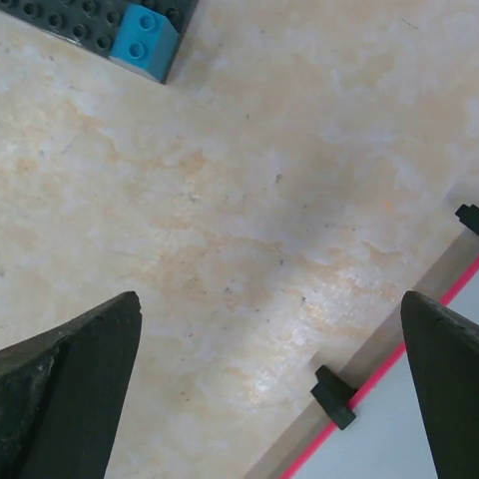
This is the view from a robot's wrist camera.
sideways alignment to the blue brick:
Left by 2.8 in.
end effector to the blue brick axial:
6.3 in.
